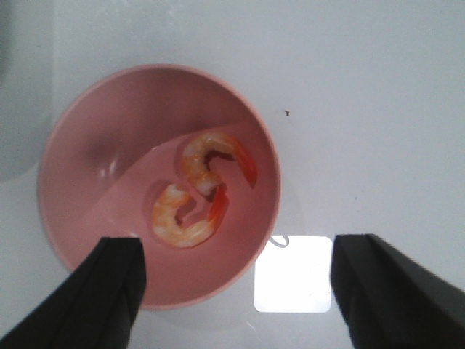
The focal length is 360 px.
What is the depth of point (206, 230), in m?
0.244
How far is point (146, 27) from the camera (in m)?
0.265
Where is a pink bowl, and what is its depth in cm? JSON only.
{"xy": [110, 159], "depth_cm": 24.1}
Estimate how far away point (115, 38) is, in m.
0.265
